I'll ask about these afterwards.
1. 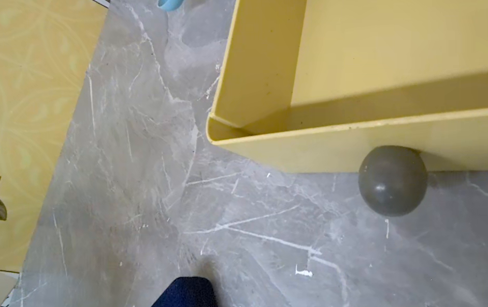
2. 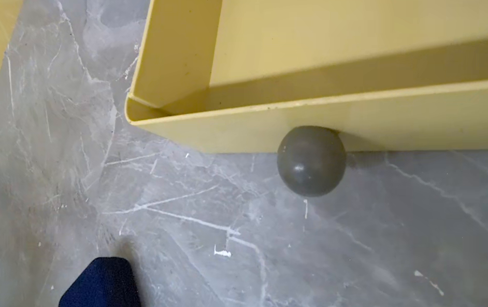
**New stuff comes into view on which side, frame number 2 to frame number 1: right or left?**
Left.

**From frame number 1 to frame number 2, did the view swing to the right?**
Yes.

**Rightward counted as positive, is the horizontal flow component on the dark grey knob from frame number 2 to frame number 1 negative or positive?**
Positive.

